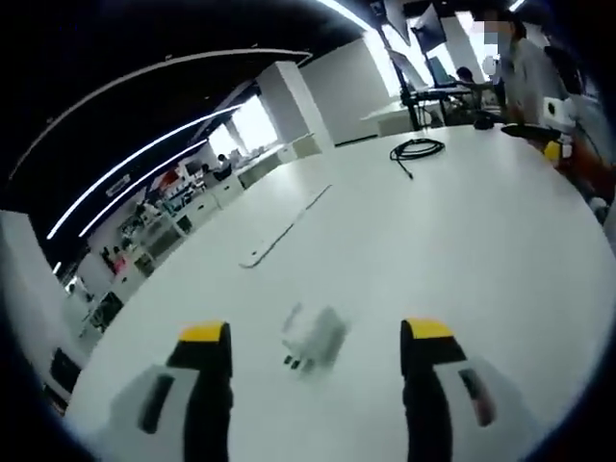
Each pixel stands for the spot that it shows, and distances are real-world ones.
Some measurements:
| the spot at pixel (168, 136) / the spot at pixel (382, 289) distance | 17.8ft |
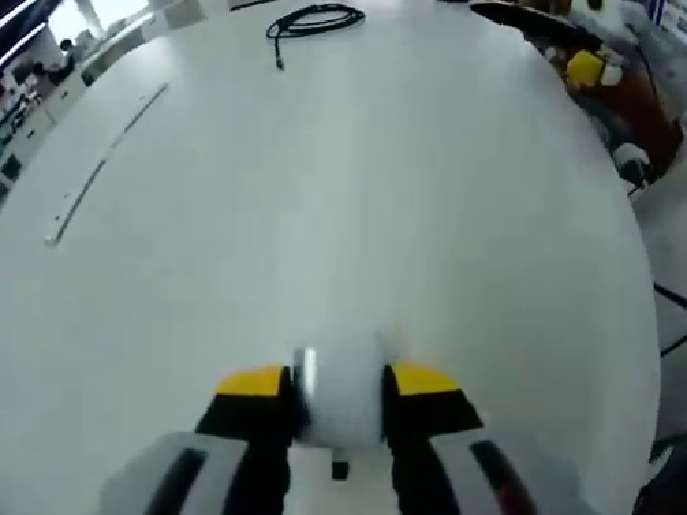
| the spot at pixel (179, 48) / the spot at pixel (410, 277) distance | 2.2ft |
